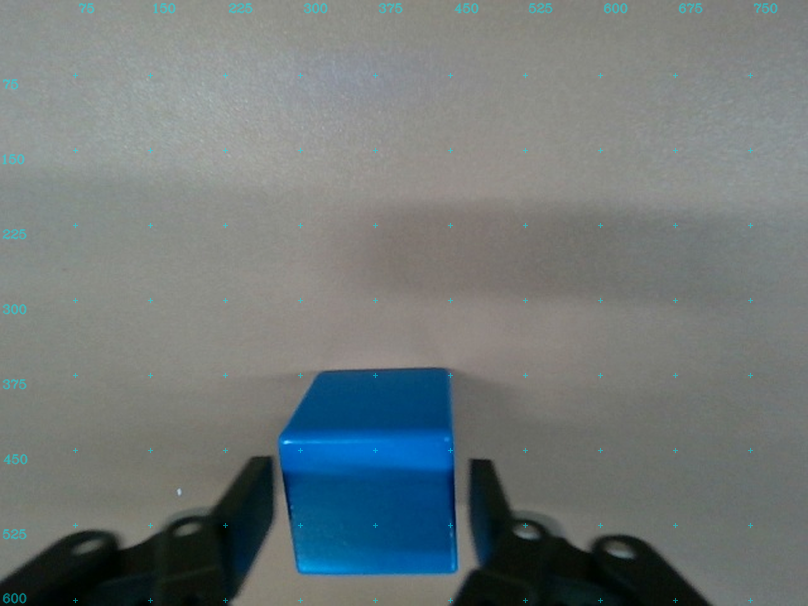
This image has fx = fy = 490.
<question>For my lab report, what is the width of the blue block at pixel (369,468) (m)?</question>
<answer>0.048</answer>
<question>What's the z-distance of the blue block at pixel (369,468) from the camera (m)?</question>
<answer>0.137</answer>
